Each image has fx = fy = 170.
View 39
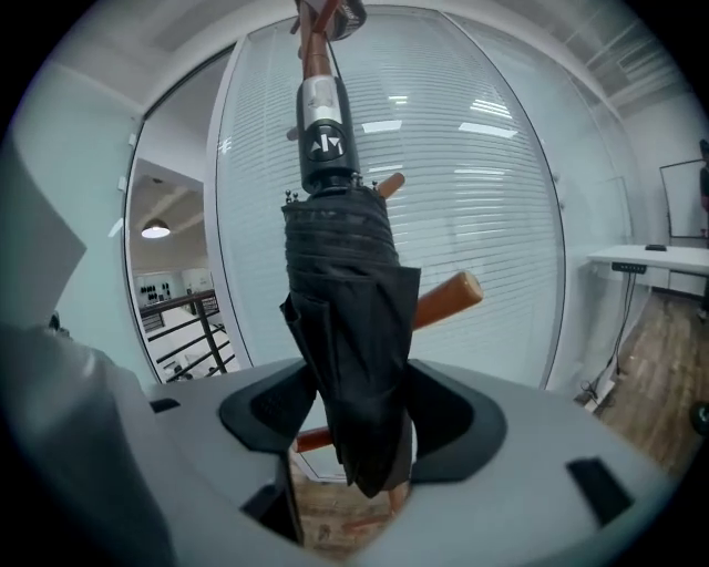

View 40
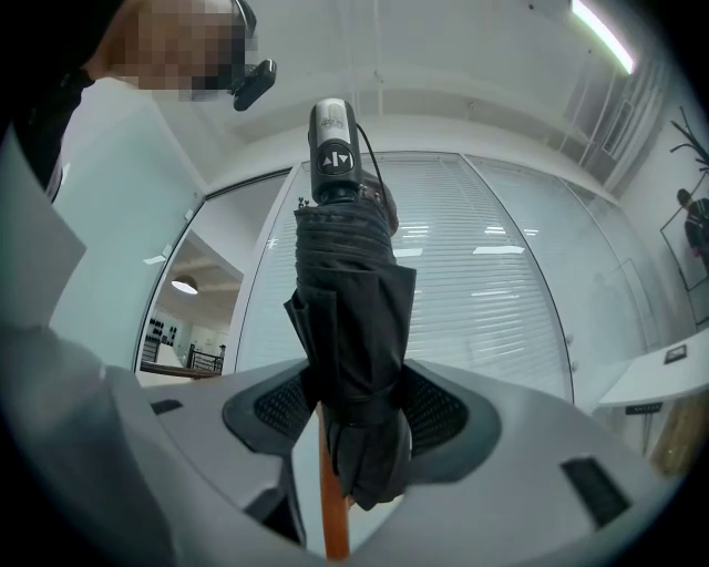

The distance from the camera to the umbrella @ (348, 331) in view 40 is 8.3 cm.
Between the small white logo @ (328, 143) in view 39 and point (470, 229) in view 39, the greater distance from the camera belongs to point (470, 229) in view 39.
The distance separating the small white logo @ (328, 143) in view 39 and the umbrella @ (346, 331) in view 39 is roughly 10.3 cm.
